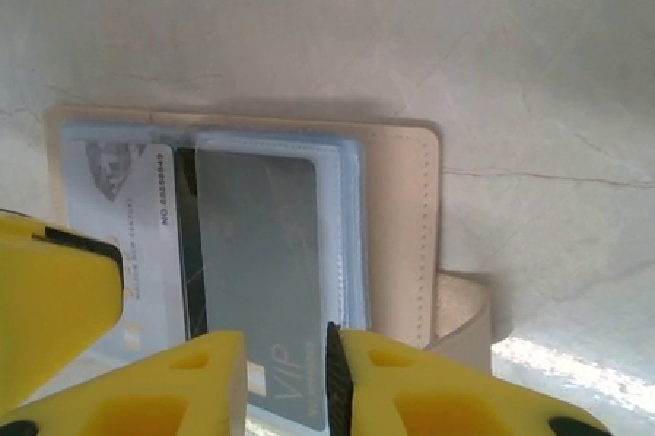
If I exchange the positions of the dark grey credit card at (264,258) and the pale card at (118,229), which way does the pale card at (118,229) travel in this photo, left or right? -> right
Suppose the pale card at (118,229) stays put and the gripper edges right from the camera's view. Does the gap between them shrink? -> no
